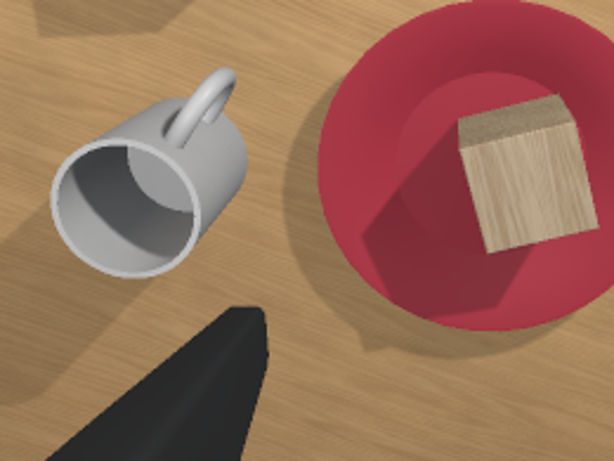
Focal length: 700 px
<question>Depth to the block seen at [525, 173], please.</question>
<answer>0.315 metres</answer>
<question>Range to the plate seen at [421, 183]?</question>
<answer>0.386 metres</answer>
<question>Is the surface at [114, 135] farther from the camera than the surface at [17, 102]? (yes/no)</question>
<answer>no</answer>
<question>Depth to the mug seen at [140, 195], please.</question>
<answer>0.416 metres</answer>
